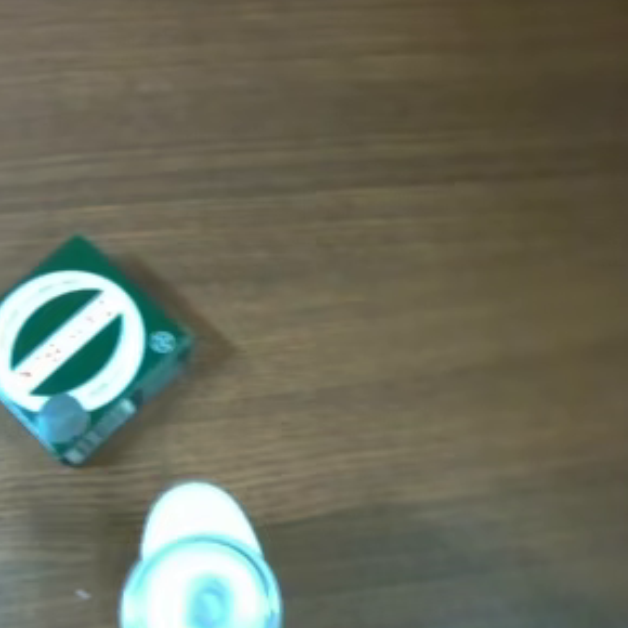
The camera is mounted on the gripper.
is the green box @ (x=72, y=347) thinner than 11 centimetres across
yes
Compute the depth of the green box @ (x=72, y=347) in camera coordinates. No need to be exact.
Around 0.26 metres.
